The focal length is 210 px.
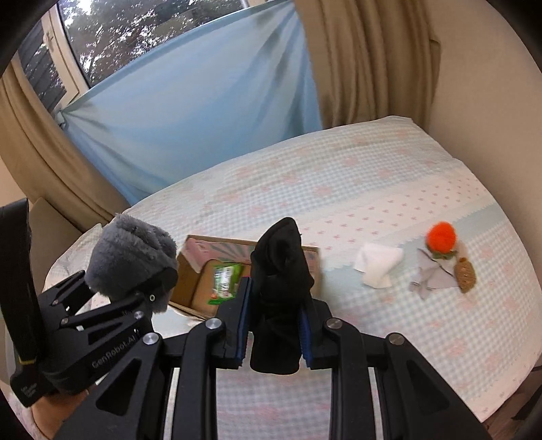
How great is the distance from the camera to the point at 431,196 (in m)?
0.460

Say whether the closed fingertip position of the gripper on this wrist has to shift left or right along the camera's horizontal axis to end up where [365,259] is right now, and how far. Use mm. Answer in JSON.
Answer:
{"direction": "right", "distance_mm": 207}

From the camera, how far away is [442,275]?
1.084 feet

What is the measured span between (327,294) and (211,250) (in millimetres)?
296

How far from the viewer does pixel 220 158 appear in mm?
966

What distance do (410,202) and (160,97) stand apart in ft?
3.302

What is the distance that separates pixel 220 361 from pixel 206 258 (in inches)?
19.76

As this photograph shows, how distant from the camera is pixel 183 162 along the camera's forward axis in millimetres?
929

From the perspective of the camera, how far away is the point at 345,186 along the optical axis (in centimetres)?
57.0

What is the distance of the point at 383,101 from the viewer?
68.9cm

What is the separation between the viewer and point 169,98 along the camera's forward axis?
0.685m

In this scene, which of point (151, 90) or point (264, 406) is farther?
point (151, 90)

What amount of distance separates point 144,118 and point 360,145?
0.916 meters

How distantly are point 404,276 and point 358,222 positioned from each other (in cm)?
17.9

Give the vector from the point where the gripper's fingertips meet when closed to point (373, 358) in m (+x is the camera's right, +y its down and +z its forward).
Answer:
(0.037, 0.012, -0.069)

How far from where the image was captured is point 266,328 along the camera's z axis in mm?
101

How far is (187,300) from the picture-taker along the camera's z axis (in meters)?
0.478

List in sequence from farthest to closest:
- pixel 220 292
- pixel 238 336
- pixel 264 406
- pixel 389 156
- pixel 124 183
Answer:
1. pixel 124 183
2. pixel 389 156
3. pixel 220 292
4. pixel 264 406
5. pixel 238 336

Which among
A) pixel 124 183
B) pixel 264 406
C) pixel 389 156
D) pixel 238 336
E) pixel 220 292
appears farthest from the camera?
pixel 124 183

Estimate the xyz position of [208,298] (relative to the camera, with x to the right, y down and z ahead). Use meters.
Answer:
(-0.159, 0.178, 0.484)

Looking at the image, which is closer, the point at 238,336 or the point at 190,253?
the point at 238,336

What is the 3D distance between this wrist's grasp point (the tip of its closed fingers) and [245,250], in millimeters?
339

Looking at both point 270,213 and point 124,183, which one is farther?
point 124,183

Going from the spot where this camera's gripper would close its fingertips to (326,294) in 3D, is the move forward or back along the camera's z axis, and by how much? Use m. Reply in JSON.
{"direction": "forward", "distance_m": 0.295}

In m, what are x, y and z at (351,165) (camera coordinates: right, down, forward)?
(0.253, -0.200, 0.609)

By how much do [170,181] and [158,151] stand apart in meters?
0.183

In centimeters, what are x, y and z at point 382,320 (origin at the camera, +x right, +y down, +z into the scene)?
(22.4, 18.7, 34.5)
